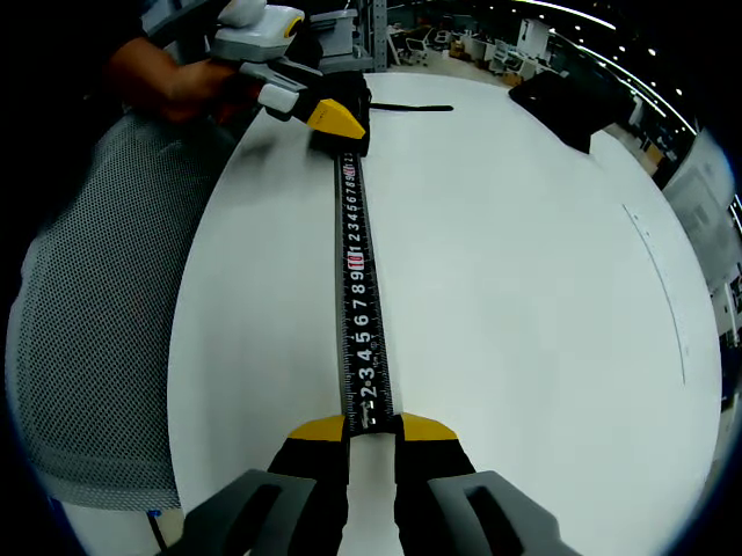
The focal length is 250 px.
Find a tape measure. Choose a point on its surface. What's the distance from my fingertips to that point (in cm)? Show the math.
Where the fingertips would meet: pixel (380, 405), depth ≈ 12.5 cm
Tape measure: pixel (366, 388), depth ≈ 11.3 cm
Ahead = object depth - fingertip depth = 11.3 - 12.5 = -1.2 cm
Right of the fingertips ≈ -0.7 cm
Down from the fingertips ≈ -1.6 cm
Total distance = sqrt(ahead^2 + right^2 + down^2) = sqrt((-1.2)^2 + (-0.7)^2 + (-1.6)^2) = 2.1 cm
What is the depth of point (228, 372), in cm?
13.6
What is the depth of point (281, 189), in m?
0.198
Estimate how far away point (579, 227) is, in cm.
17.2
